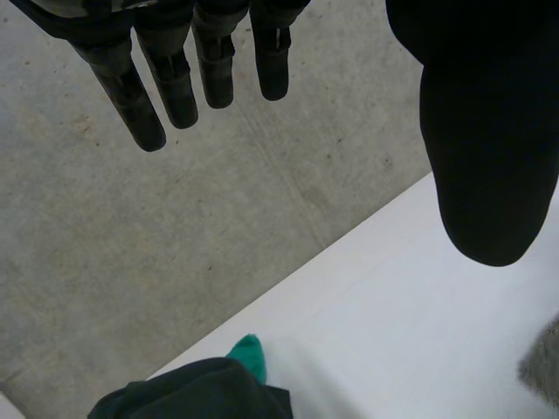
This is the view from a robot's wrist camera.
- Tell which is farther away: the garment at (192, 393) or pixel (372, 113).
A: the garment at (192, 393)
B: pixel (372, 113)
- B
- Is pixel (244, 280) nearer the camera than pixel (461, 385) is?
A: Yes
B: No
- B
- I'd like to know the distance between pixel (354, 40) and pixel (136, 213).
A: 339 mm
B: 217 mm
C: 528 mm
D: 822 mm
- C
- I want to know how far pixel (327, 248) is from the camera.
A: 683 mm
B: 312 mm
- A
